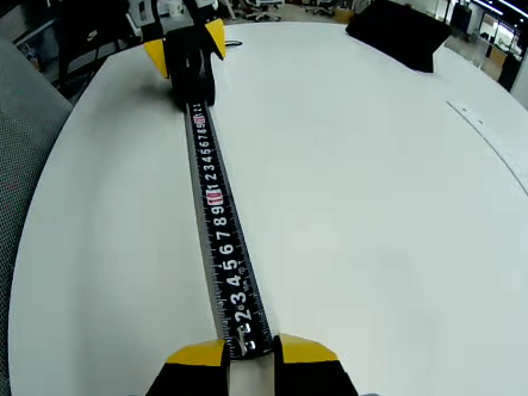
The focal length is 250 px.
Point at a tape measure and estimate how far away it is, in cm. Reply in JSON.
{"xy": [243, 327], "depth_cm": 11.5}
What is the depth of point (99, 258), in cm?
15.7
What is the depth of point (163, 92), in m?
0.286
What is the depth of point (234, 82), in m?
0.284
